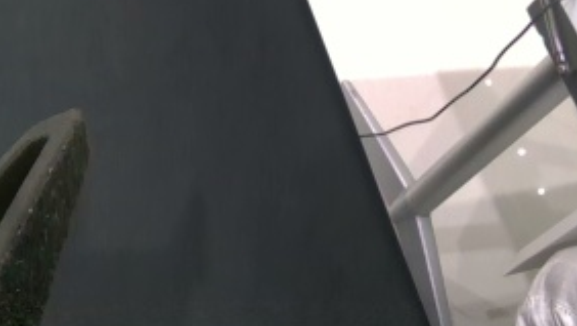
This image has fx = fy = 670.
> Let me know the depth of pixel 487,210. I need it in cm.
144.0 centimetres
> Let me know the depth of pixel 66,199. I need it in cm.
11.3 centimetres
> Let me know the depth of pixel 481,281. I need it in cm.
134.7 centimetres
> Let me know the depth of pixel 250,218. I need it in cm.
45.3 centimetres
> Let me know the depth of pixel 275,17. I need it in cm.
53.8 centimetres
> Let me know the depth of pixel 248,216. I need it in cm.
45.2 centimetres
